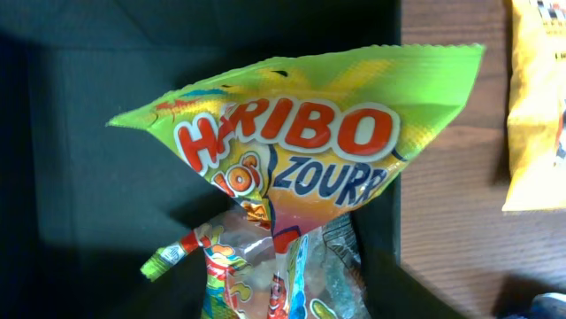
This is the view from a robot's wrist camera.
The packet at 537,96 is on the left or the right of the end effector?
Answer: I'm going with right.
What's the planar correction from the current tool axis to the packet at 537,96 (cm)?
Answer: Go 17 cm to the right and 3 cm up.
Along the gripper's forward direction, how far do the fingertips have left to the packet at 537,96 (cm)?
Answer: 12 cm.
